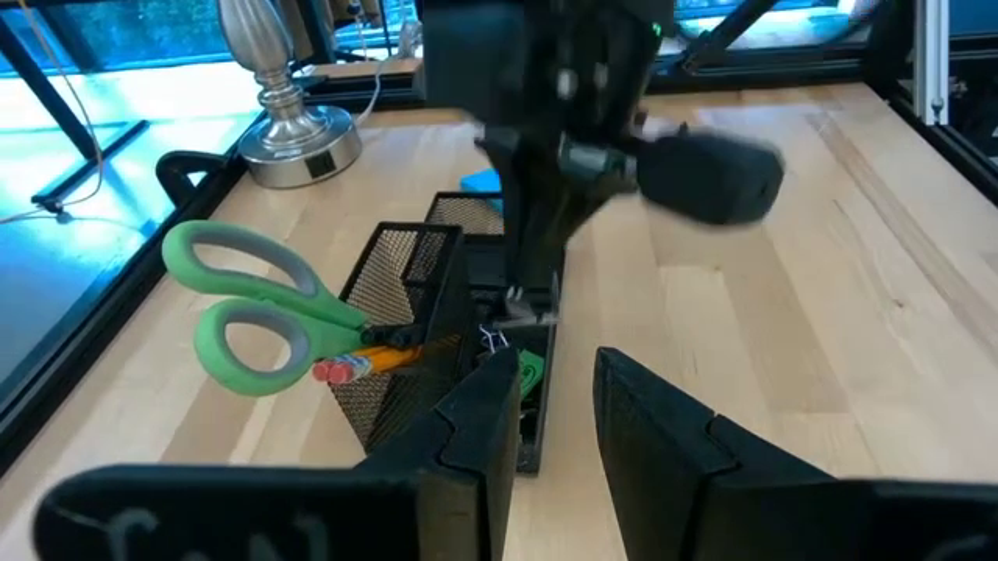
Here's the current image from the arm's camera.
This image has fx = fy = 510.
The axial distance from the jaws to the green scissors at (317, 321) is 0.11m.
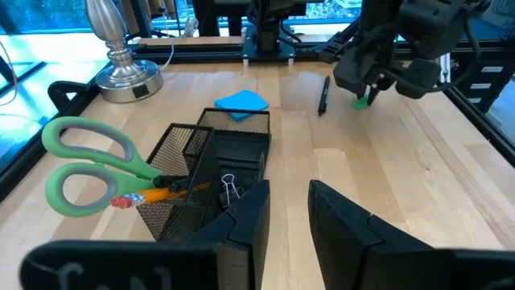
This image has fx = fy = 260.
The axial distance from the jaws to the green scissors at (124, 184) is 0.09m.
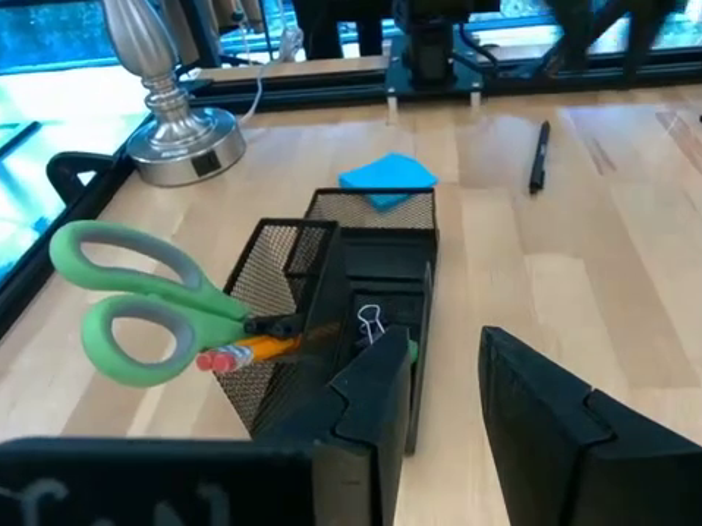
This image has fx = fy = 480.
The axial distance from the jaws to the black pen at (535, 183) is 0.37m.
